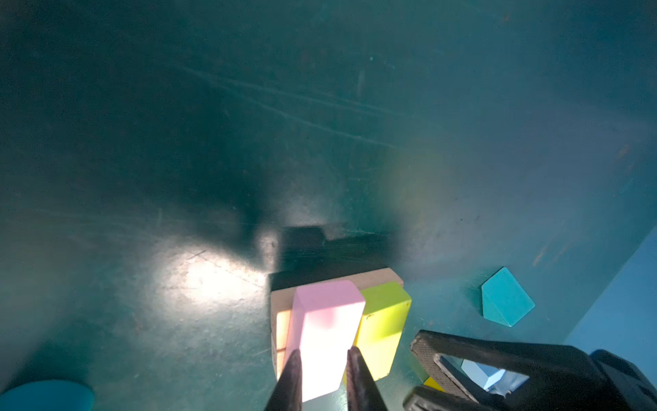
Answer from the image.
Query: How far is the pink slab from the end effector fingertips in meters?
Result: That's about 0.021 m.
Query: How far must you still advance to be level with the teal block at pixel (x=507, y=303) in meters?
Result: Estimated 0.095 m.
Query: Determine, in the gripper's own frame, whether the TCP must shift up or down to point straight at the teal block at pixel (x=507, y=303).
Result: To aim directly at the teal block at pixel (x=507, y=303), the end effector must shift, in its own frame, down.
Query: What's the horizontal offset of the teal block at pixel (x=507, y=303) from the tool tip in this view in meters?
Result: For the teal block at pixel (x=507, y=303): 0.169 m right.
